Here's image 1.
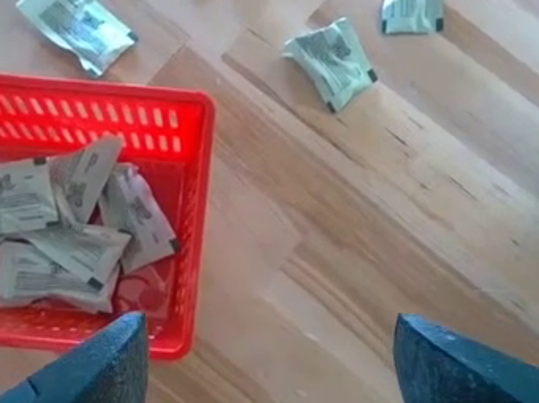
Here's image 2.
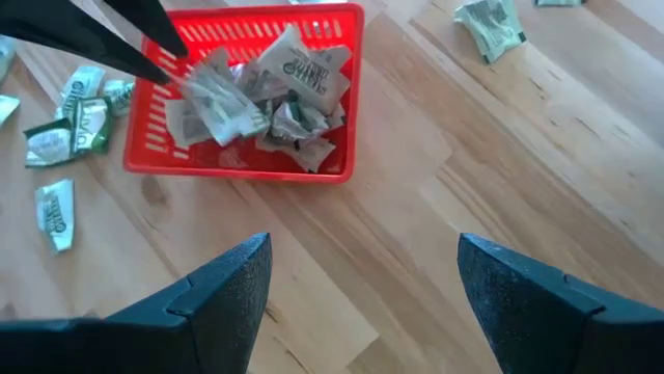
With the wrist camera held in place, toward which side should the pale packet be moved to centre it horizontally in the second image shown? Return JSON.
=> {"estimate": "right"}
